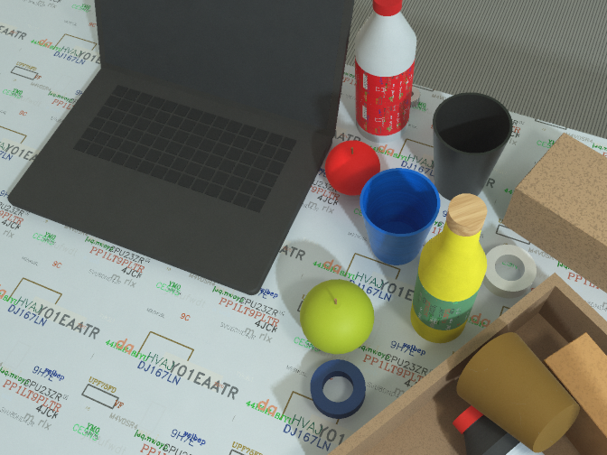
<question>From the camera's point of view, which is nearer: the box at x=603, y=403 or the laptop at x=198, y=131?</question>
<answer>The box is in front.</answer>
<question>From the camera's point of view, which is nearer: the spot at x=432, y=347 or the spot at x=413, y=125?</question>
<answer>The spot at x=432, y=347 is in front.</answer>
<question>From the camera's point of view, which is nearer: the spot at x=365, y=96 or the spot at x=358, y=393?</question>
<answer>The spot at x=358, y=393 is in front.</answer>
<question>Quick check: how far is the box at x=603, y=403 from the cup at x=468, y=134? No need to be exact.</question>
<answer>Around 13 inches, point to point.</answer>
